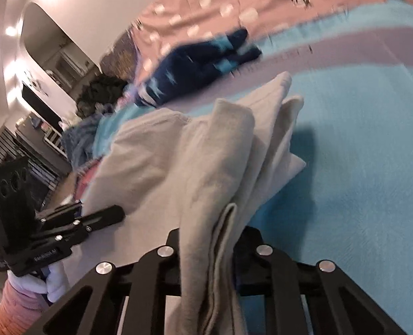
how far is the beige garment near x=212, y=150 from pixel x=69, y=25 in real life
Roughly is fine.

About 2347 millimeters

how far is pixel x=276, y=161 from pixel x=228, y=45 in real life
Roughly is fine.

About 328 millimeters

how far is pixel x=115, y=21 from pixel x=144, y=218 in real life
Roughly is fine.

About 1686 millimeters

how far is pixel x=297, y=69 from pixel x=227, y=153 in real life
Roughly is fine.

About 202 millimeters

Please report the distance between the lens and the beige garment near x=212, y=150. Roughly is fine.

About 97 millimeters

